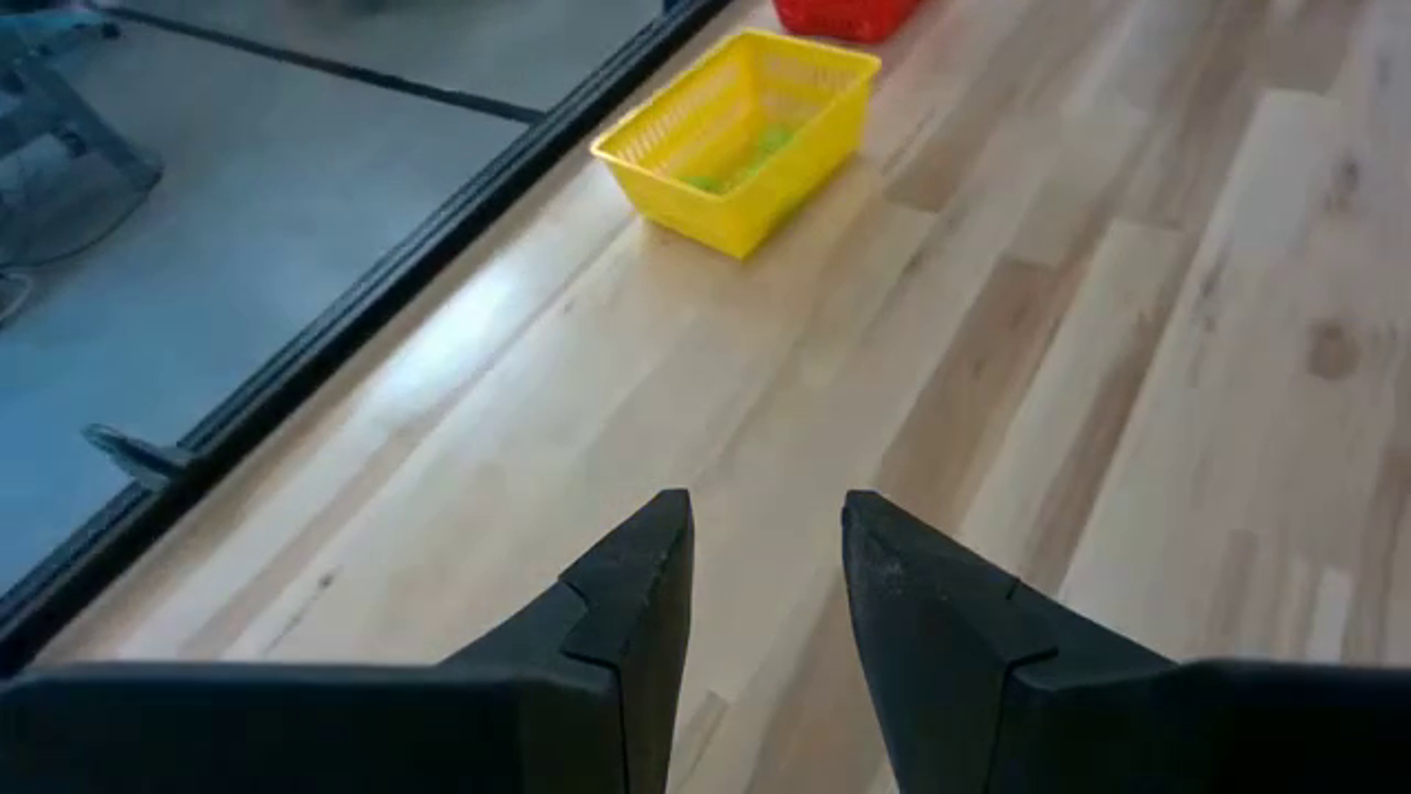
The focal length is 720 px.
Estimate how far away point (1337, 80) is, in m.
0.42
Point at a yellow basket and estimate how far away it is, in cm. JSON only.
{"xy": [717, 155], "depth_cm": 49.1}
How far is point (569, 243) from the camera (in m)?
0.47
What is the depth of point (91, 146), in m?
2.49
